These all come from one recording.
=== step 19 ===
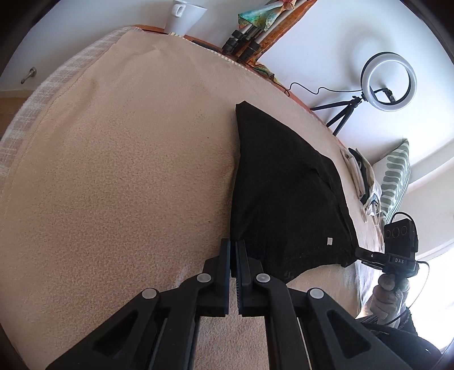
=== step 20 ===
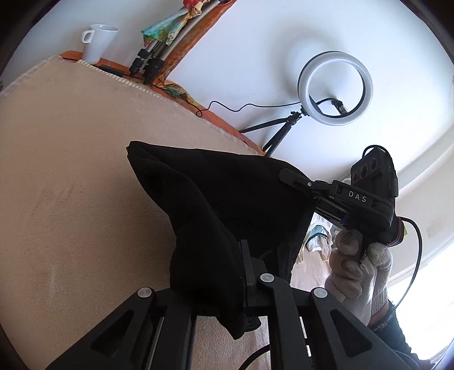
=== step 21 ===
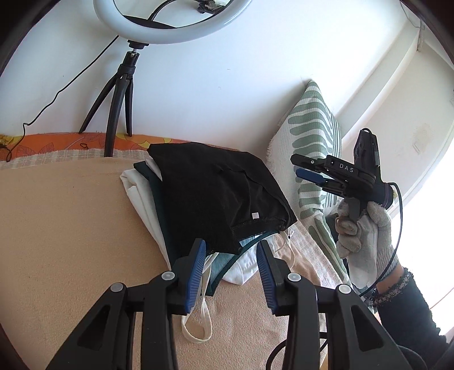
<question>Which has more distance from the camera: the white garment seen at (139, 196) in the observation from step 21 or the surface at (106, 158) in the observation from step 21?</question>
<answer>surface at (106, 158) in the observation from step 21</answer>
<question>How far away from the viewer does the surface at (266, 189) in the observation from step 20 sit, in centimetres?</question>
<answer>20</answer>
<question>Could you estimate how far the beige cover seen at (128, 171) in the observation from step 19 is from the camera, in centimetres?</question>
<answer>11</answer>
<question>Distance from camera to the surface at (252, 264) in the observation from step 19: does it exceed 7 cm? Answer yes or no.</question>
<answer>yes</answer>
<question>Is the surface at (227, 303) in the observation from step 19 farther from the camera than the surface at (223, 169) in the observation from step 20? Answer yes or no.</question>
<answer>no</answer>
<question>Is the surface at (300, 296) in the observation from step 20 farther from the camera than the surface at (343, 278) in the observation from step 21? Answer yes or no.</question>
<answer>no</answer>
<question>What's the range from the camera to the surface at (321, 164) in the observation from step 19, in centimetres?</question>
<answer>25</answer>
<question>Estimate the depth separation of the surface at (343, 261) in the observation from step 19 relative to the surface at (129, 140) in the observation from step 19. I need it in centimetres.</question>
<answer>9</answer>
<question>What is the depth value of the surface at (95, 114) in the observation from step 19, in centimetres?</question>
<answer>11</answer>
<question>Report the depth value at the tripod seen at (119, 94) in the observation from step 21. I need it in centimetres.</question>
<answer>21</answer>
